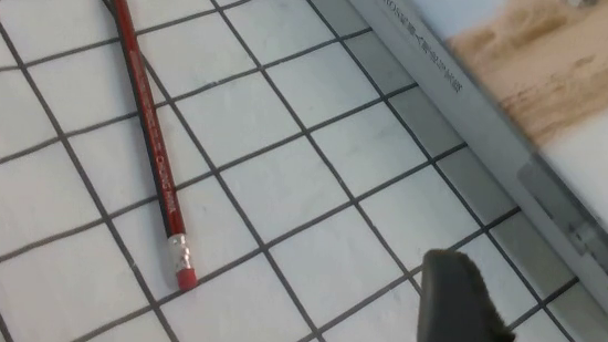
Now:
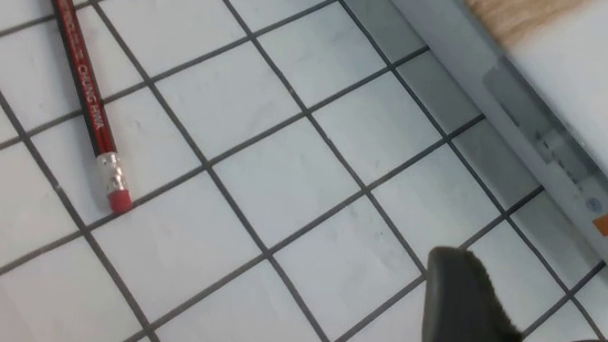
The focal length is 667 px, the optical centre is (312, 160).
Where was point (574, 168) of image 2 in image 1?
[606, 260]
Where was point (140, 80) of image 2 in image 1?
[208, 169]
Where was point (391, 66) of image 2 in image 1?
[432, 161]
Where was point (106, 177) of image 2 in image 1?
[176, 256]
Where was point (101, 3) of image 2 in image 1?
[177, 103]
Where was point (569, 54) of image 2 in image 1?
[598, 154]
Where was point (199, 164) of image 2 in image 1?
[257, 246]
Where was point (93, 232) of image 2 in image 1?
[162, 307]
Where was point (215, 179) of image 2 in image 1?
[270, 261]
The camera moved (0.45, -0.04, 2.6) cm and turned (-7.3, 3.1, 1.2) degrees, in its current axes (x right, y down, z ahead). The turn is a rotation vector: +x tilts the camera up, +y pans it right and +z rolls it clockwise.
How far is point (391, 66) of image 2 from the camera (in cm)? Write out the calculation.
In image 1: (432, 161)
Lens distortion: small
Corrected for the turn = (432, 161) rotated by (7.3, -3.1, -1.2) degrees = (395, 74)
Disparity in y = 74 - 66 = 8 px, too small to triangulate
Depth by eye ≈ 28.8 cm
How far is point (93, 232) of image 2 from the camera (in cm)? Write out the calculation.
In image 1: (162, 307)
Lens distortion: small
Corrected for the turn = (162, 307) rotated by (7.3, -3.1, -1.2) degrees = (129, 225)
Disparity in x = 129 - 93 = 36 px
Pixels from centre = 129 - 312 = -183 px
Depth = (focal length × move right - pixels from centre × move ahead) / disparity = (667 × 0.45 - (-183) × 2.6) / 36 = (300.15 - (-475.8)) / 36 = 775.95 / 36 = 21.6 cm
